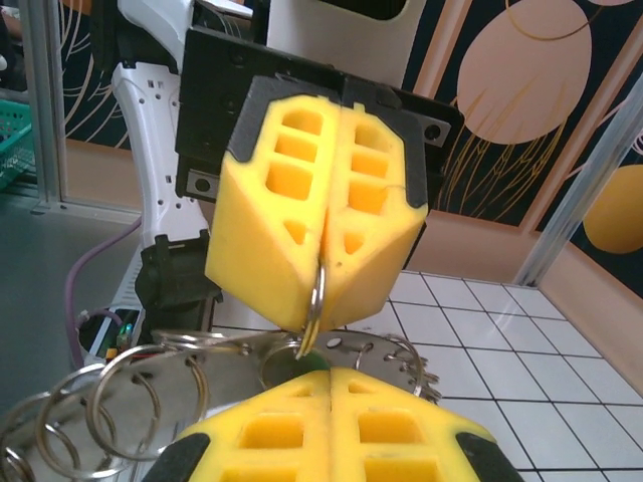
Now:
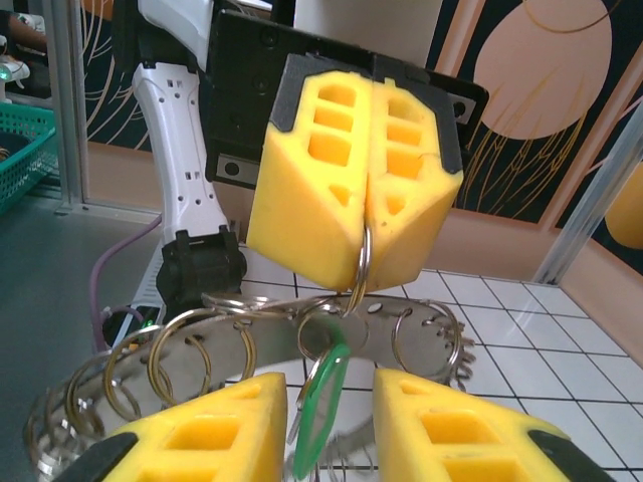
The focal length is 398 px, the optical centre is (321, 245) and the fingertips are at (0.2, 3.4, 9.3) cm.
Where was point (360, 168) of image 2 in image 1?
[319, 202]
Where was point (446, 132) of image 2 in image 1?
[413, 162]
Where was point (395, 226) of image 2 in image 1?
[350, 266]
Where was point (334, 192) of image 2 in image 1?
[289, 229]
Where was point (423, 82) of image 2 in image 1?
[394, 107]
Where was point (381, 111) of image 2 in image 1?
[347, 139]
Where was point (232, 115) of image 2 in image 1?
[201, 133]
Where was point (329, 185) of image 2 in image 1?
[284, 221]
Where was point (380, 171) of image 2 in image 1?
[340, 205]
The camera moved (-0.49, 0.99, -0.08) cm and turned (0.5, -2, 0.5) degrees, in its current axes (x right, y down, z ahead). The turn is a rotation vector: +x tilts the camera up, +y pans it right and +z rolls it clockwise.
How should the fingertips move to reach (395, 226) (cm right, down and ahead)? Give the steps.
Same point in image 1: (350, 266)
Lens distortion: small
Without the rotation = (350, 266) rotated by (-0.5, 2, -0.5) degrees = (364, 269)
Shift in y = 269 - 226 = 43 px
Pixels from centre = 269 - 245 = 24 px
Depth = (focal length · move down - pixels from centre · move ahead) / shift = (398 · 0.99 - 24 · (-0.08)) / 43 = (394.02 - (-1.92)) / 43 = 395.94 / 43 = 9.2 cm
Right of the camera = (x - centre x) · depth / focal length = (395 - 321) · 9.2 / 398 = 1.7 cm
Down from the camera = (y - centre y) · depth / focal length = (226 - 245) · 9.2 / 398 = -0.4 cm
From the fingertips = (right, down, depth) - fingertips = (1.7, -0.4, 9.2) - (0.2, 3.4, 9.3) = (1.5, -3.8, -0.1) cm
Between the fingers? no
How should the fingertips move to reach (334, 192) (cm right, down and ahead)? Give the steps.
Same point in image 1: (289, 229)
Lens distortion: small
Without the rotation = (289, 229) rotated by (-0.5, 2, -0.5) degrees = (303, 233)
Shift in y = 233 - 192 = 41 px
Pixels from centre = 233 - 245 = -12 px
Depth = (focal length · move down - pixels from centre · move ahead) / shift = (398 · 0.99 - (-12) · (-0.08)) / 41 = (394.02 - 0.96) / 41 = 393.06 / 41 = 9.6 cm
Right of the camera = (x - centre x) · depth / focal length = (334 - 321) · 9.6 / 398 = 0.3 cm
Down from the camera = (y - centre y) · depth / focal length = (192 - 245) · 9.6 / 398 = -1.3 cm
From the fingertips = (right, down, depth) - fingertips = (0.3, -1.3, 9.6) - (0.2, 3.4, 9.3) = (0.1, -4.7, 0.3) cm
Between the fingers? no
